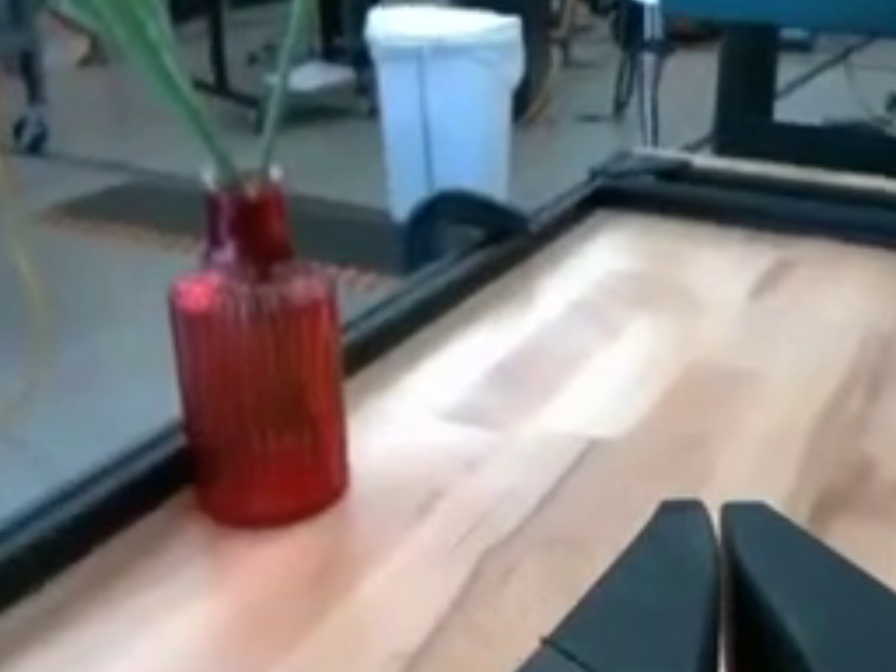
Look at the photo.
1. In photo terms, if a rope tied to the red vase seen at <250, 302> is pulled rightwards, does the red vase seen at <250, 302> move toward the centre or away from the centre?
toward the centre
2. After spinning the image half a turn, is the red vase seen at <250, 302> on the right-hand side?
yes
